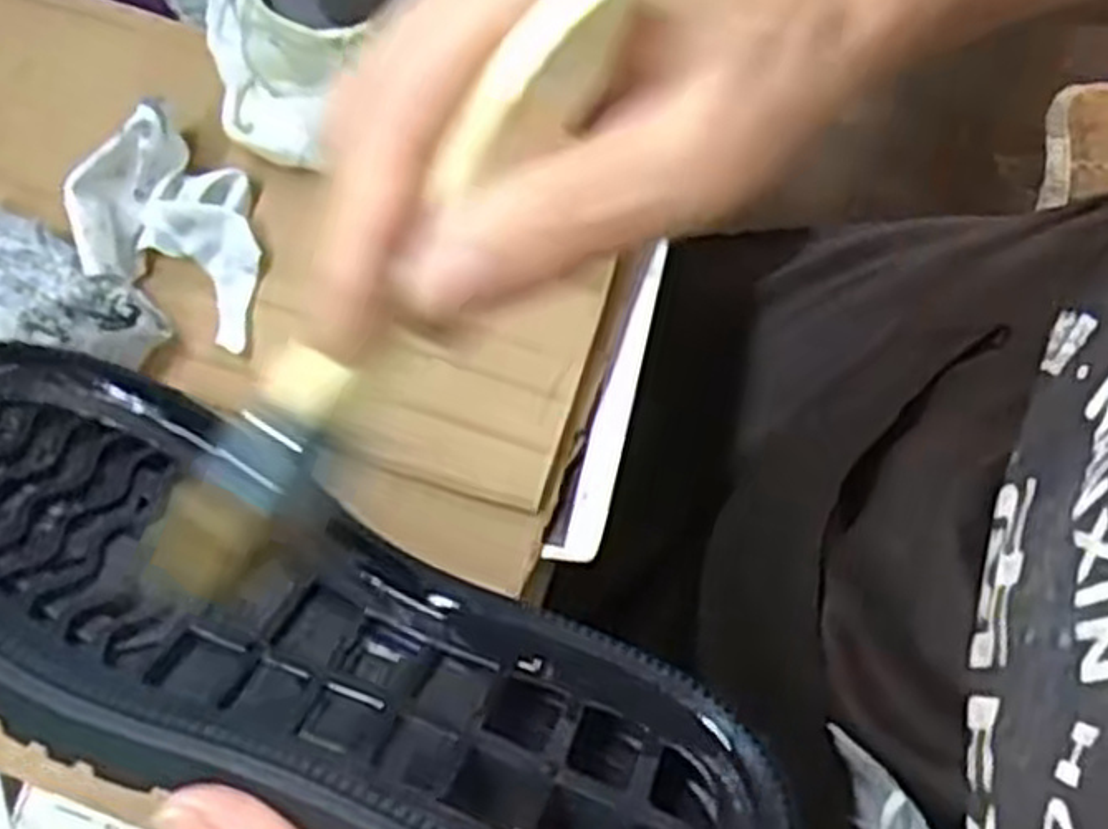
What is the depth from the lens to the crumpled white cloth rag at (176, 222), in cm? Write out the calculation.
Edges: (67, 174), (260, 282)
True span across the line of sight ≈ 7.2 cm
Span in pixels = √((260 − 67)² + (282 − 174)²) = 221 px
Focal length ≈ 1160 px
Depth = focal length × true span / span in pixels = 1160 × 7.2 / 221 = 37.8 cm
